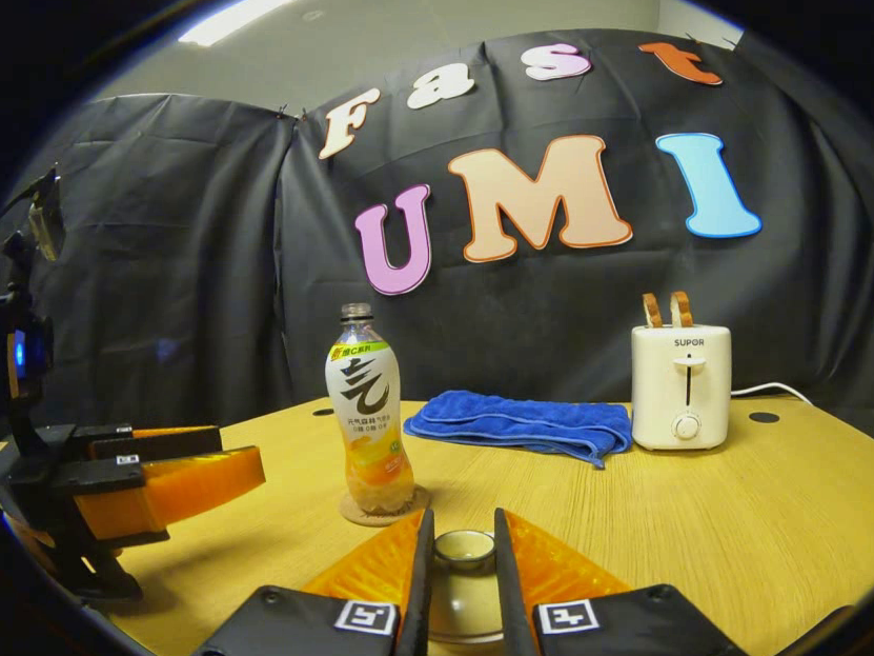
Operator: Is the width of the bottle above 12 cm? Return JSON.
Robot: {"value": false}
Operator: Measure the straight-line distance from the blue towel at pixel column 581, row 431 to the bottle at pixel column 362, row 373. [centimetres] Return JSON.
Robot: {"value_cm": 29.8}
